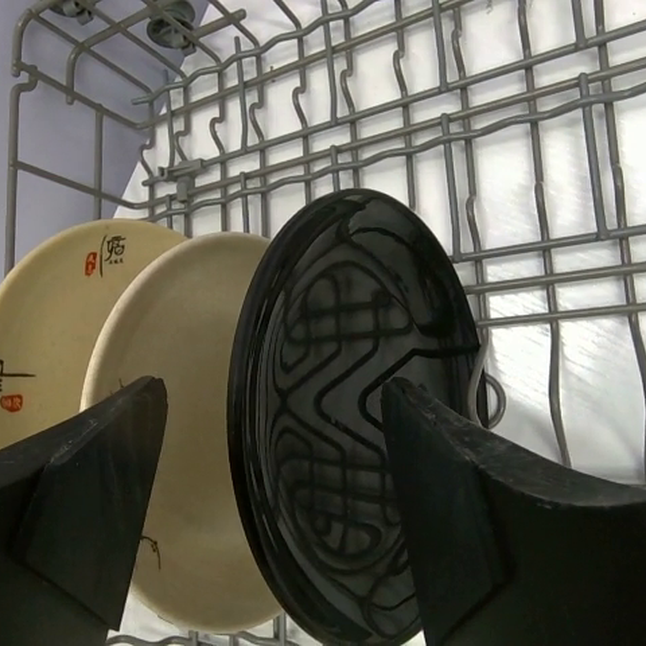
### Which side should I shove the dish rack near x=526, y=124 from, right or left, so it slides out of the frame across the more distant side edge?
Right.

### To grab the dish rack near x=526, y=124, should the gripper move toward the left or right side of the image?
Right.

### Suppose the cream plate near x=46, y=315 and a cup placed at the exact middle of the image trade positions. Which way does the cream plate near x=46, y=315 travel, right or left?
Right.

